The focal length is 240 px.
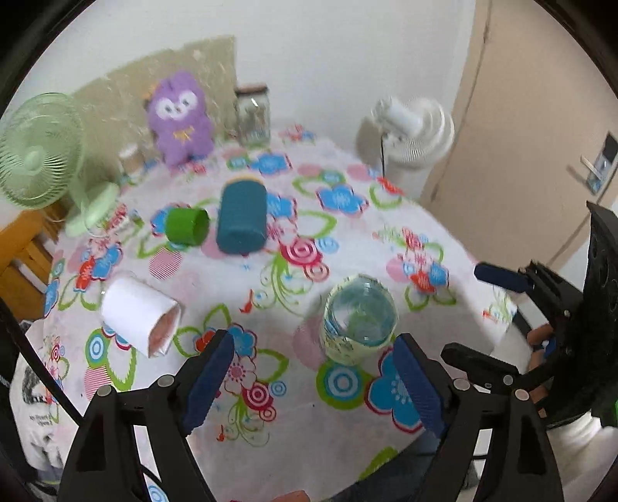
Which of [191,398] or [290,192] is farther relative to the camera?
[290,192]

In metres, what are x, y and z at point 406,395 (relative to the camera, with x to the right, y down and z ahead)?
(0.099, 0.130, 0.207)

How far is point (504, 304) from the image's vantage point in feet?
0.892

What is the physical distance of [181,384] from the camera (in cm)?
7.0

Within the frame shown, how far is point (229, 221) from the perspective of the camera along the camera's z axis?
0.875 feet

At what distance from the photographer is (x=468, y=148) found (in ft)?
2.929

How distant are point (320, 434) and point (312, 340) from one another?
0.326 feet

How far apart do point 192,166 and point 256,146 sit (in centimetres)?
15.2

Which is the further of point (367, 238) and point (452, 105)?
point (452, 105)

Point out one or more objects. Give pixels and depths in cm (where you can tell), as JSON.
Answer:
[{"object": "white cup", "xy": [141, 313], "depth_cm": 18.3}, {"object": "green cap", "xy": [186, 225], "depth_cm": 27.5}, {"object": "pale yellow-green printed band", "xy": [358, 322]}, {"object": "teal bottle", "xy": [243, 217], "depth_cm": 27.2}]

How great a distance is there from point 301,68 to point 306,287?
2.057 feet

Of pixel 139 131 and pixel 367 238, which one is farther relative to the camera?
pixel 139 131

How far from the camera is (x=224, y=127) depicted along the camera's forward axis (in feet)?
1.724

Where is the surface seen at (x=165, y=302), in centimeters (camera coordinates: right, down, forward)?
(-14.5, 3.3, 20.3)

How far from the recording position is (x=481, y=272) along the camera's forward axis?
174mm

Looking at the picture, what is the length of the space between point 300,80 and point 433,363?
0.735m

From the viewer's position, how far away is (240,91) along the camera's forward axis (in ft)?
1.236

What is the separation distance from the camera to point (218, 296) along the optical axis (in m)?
0.266
